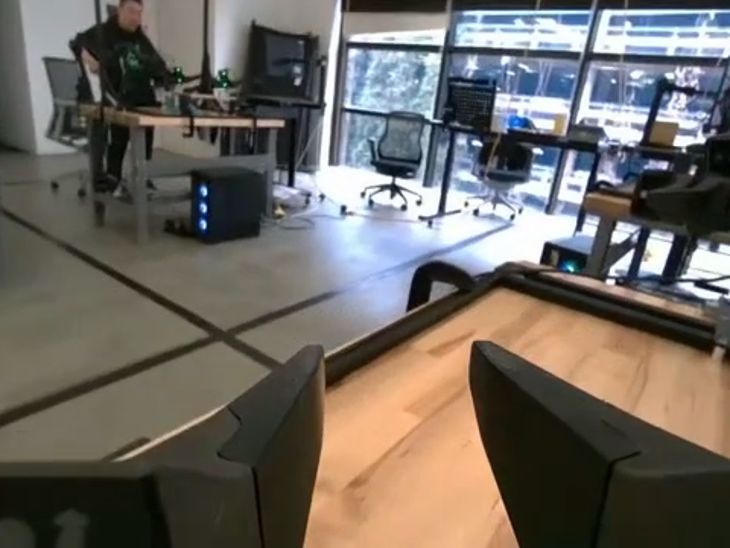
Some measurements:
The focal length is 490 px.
Tell me how far into the scene the surface at (x=338, y=219) sits, measured from the camera. Give it in feet. 14.4 feet
Who is nearer to the camera, the surface at (x=329, y=375) or the surface at (x=250, y=116)? the surface at (x=329, y=375)
need distance the surface at (x=239, y=219) to the surface at (x=291, y=326)
Give it in feet. 4.5 feet
Where along the depth axis is the surface at (x=291, y=326), counting from the camera in feet? 7.9 feet
Tell me the distance from the viewpoint to the surface at (x=28, y=320). Give it in feet. 7.0 feet
Distance of the surface at (x=193, y=49) from the lens in feet? 13.7 feet
Say the depth of the surface at (x=239, y=219). Give it in feet. 11.5 feet
So how far is the surface at (x=329, y=375) from the surface at (x=193, y=49) in feet? 14.6 feet
